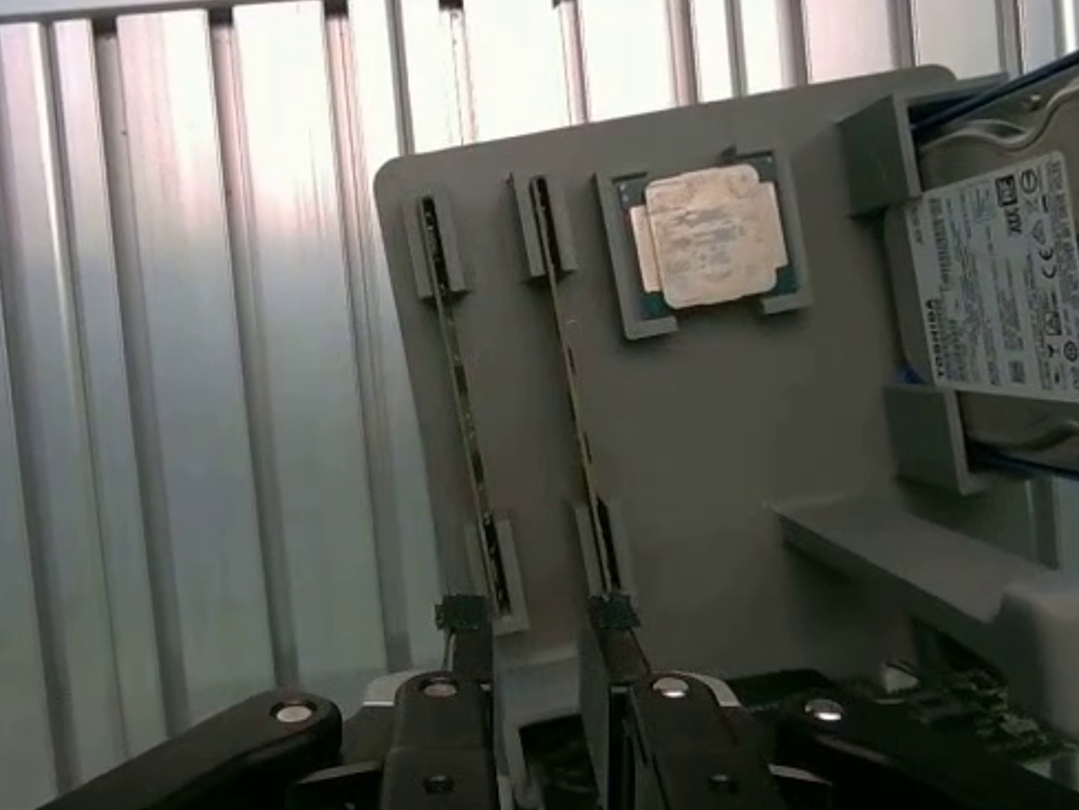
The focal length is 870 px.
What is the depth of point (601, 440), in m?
0.298
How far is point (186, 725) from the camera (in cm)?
30.4
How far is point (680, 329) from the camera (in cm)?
29.8
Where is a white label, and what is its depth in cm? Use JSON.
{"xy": [994, 243], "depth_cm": 23.5}
